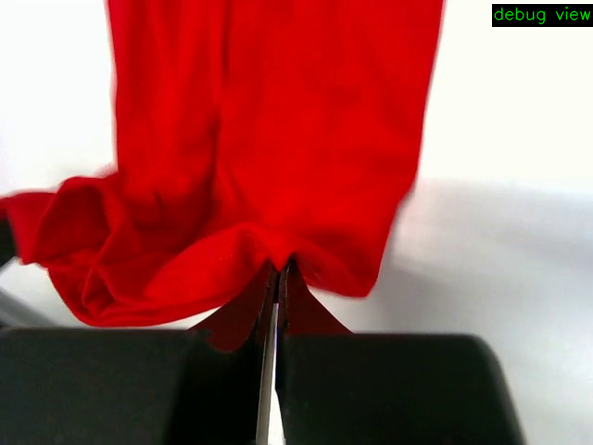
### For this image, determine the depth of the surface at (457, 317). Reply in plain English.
Looks like 19.6 cm.

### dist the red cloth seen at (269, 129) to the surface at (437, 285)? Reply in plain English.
About 13.4 cm.

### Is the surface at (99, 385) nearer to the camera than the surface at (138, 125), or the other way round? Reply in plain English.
The surface at (99, 385) is closer to the camera.

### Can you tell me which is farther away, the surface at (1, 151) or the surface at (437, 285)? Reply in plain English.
The surface at (1, 151) is farther.

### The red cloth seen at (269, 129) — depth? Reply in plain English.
I'd estimate 22.4 cm.

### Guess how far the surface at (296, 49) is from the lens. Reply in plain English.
Roughly 20.3 cm from the viewpoint.

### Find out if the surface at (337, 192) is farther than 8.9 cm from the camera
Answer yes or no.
yes

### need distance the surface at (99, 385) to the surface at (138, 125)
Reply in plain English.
Looks like 25.9 cm.

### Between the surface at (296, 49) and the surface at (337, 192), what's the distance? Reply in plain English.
Roughly 8.4 cm in a straight line.

